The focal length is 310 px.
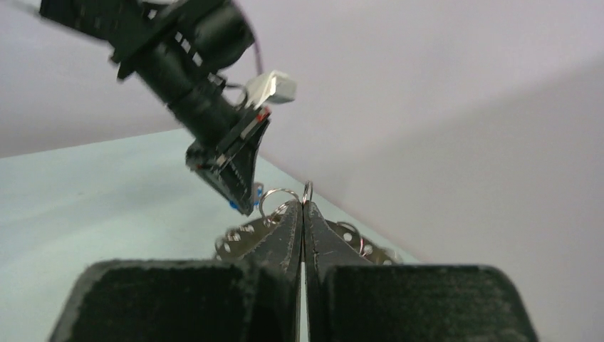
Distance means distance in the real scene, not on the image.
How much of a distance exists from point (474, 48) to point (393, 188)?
13.16 inches

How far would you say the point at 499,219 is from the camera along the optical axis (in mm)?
627

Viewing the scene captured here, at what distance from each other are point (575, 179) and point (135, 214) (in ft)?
2.657

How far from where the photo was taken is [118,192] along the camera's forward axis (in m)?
0.610

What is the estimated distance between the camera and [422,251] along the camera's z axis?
734mm

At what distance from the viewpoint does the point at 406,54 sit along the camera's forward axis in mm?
647

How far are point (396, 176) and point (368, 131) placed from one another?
12.5cm

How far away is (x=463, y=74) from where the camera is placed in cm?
60.0

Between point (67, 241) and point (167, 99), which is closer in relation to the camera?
point (167, 99)

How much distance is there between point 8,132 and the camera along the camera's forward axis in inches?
25.47

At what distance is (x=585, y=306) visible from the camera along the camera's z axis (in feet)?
1.917

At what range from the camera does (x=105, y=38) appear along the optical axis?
252mm

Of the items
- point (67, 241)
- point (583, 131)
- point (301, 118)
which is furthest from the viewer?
point (301, 118)

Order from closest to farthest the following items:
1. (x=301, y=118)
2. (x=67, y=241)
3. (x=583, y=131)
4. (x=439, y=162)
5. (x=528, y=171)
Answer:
(x=67, y=241)
(x=583, y=131)
(x=528, y=171)
(x=439, y=162)
(x=301, y=118)

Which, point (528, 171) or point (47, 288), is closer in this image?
point (47, 288)

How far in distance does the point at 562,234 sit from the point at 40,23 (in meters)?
1.093

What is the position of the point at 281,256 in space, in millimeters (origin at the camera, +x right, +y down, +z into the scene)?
(-6, 22, 81)

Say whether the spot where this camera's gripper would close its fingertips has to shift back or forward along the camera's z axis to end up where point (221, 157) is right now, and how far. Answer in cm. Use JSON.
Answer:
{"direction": "forward", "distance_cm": 17.8}

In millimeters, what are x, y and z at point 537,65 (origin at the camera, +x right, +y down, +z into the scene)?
(412, -188, 535)

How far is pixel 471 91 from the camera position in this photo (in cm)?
59.9

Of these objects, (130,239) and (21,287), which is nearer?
(21,287)

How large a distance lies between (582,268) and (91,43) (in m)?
1.118

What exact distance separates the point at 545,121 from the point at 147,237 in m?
0.745

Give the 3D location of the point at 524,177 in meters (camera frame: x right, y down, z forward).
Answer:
(0.425, 0.009, 0.586)

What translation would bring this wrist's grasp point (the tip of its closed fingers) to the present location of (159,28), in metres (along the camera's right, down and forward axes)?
(-0.127, -0.144, 0.118)

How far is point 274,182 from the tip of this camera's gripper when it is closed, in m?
0.677

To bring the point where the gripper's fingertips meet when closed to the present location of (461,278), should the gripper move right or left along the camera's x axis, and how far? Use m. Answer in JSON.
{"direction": "right", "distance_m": 0.018}
